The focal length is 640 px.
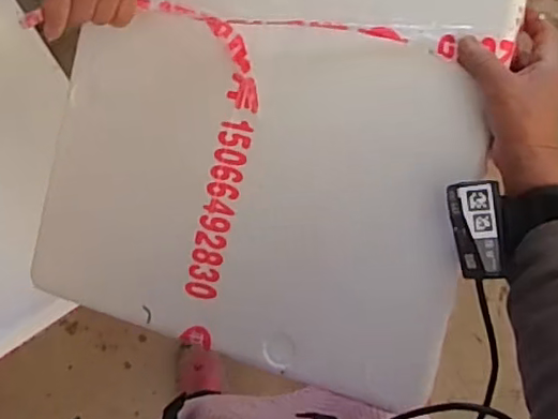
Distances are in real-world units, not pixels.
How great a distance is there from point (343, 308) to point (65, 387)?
89.8 centimetres

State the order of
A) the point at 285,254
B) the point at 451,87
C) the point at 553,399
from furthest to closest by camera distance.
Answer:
the point at 285,254 > the point at 451,87 > the point at 553,399

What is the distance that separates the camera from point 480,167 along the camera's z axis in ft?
1.680

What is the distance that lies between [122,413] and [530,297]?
102.0 cm

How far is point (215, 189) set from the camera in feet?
1.907

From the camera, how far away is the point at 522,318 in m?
0.447

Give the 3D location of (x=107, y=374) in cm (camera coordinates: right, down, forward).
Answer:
(-34.1, 32.8, 127.1)

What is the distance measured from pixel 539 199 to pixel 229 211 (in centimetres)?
26.1

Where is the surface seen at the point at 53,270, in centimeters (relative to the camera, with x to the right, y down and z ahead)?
(-22.8, 6.1, 64.3)

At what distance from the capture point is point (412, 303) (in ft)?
1.741

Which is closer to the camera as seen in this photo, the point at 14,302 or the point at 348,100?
the point at 348,100

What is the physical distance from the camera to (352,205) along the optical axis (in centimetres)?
55.2

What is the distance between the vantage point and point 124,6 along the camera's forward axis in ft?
1.758

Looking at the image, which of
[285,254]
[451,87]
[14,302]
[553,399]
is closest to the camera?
[553,399]

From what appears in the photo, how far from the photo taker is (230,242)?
0.574 meters

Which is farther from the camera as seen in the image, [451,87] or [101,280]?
[101,280]

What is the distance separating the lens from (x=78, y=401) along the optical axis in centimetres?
125.8

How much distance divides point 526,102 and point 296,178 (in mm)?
198

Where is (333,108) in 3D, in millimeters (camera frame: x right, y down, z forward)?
(47, -87, 549)

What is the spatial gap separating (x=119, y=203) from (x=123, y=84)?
114mm

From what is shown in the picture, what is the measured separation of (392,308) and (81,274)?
0.305 meters

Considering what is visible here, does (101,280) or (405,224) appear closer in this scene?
(405,224)

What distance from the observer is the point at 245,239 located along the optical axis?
1.873ft
